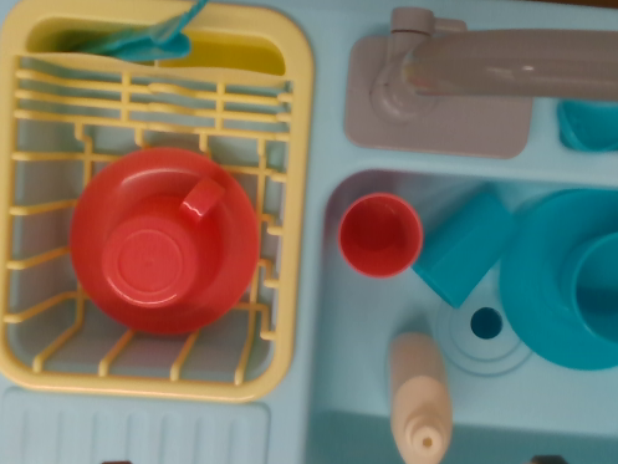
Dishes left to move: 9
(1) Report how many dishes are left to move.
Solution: There are 9 dishes left to move.
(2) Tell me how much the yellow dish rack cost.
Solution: I can't tell the rack's price from the photo.
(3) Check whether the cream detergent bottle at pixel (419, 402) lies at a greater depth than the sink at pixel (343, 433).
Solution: nope
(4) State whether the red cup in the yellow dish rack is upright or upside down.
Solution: Upside down
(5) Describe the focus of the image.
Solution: Slightly soft
